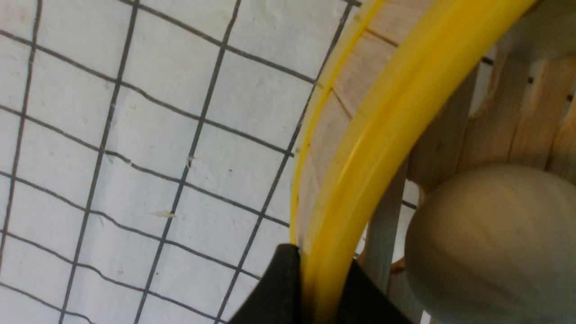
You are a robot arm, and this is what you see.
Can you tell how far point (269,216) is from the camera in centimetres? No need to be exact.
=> around 23 cm
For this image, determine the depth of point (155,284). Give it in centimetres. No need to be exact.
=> around 26 cm
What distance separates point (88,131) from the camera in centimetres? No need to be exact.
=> around 23 cm
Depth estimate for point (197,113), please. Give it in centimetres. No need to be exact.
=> around 21 cm
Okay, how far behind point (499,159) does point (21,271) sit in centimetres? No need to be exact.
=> around 14 cm
